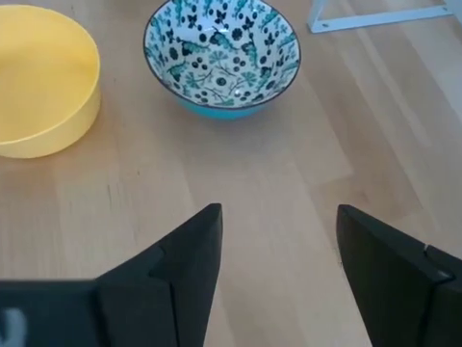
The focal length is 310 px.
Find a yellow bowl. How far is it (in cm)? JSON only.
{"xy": [17, 77], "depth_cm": 26.9}
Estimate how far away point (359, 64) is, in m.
0.368
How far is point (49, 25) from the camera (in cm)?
25.8
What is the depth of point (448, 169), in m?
0.314
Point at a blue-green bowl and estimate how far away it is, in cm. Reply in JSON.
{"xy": [221, 54], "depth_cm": 28.9}
